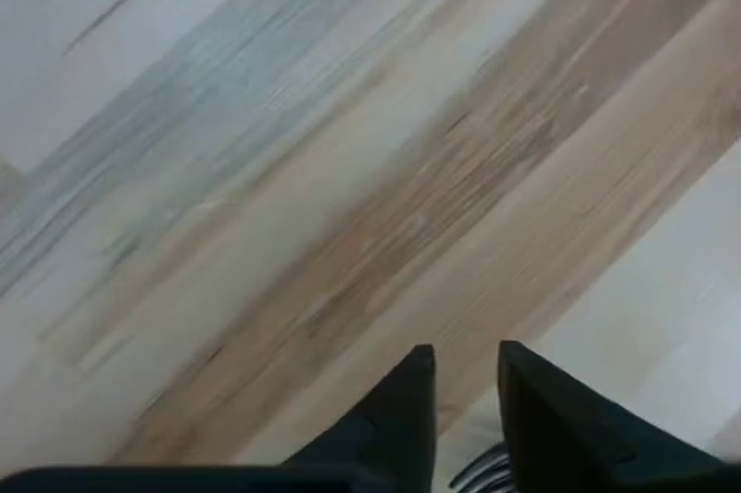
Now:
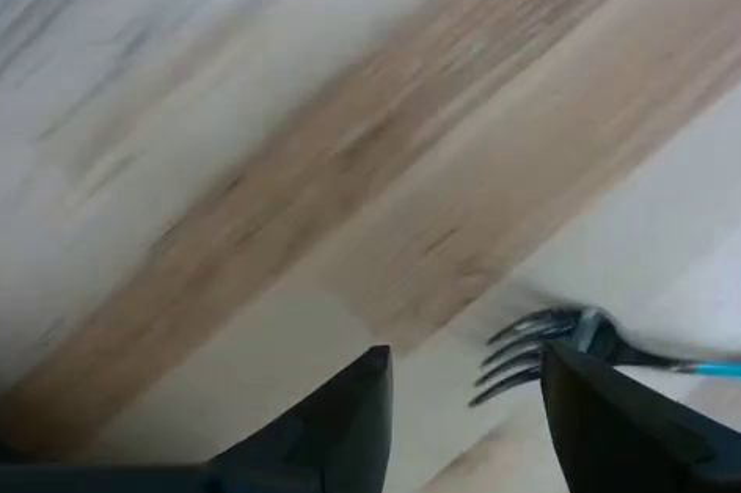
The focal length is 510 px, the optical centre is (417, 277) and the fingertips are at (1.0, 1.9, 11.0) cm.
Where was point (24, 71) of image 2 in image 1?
[30, 284]
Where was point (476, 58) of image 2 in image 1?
[419, 232]
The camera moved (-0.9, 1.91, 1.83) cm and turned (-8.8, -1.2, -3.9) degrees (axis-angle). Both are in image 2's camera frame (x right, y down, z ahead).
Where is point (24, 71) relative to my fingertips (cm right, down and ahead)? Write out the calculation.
Same point in image 1: (30, 284)
Lens distortion: small
With the camera's turn undone = (30, 284) rotated by (8.8, 1.2, 3.9) degrees = (45, 180)
Parallax in y = 180 - 71 = 109 px
Pixels from centre = 180 - 277 = -97 px
Depth = (focal length * move down - pixels from centre * move ahead) / parallax = (510 * 1.91 - (-97) * 1.83) / 109 = (974.1 - (-177.51)) / 109 = 1151.61 / 109 = 10.6 cm
Right of the camera = (x - centre x) * depth / focal length = (24 - 417) * 10.6 / 510 = -8.2 cm
Down from the camera = (y - centre y) * depth / focal length = (71 - 277) * 10.6 / 510 = -4.3 cm
Offset = (right, down, depth) - fingertips = (-8.2, -4.3, 10.6) - (1.0, 1.9, 11.0) = (-9.2, -6.2, -0.4) cm
Between the fingers? no
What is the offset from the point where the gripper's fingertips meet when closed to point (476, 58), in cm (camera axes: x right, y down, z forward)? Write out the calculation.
Same point in image 1: (419, 232)
Lens distortion: small
With the camera's turn undone = (419, 232) rotated by (8.8, 1.2, 3.9) degrees = (436, 152)
Parallax in y = 152 - 58 = 94 px
Pixels from centre = 152 - 277 = -125 px
Depth = (focal length * move down - pixels from centre * move ahead) / parallax = (510 * 1.91 - (-125) * 1.83) / 94 = (974.1 - (-228.75)) / 94 = 1202.85 / 94 = 12.8 cm
Right of the camera = (x - centre x) * depth / focal length = (476 - 417) * 12.8 / 510 = 1.5 cm
Down from the camera = (y - centre y) * depth / focal length = (58 - 277) * 12.8 / 510 = -5.5 cm
Offset = (right, down, depth) - fingertips = (1.5, -5.5, 12.8) - (1.0, 1.9, 11.0) = (0.5, -7.4, 1.8) cm
Between the fingers? no
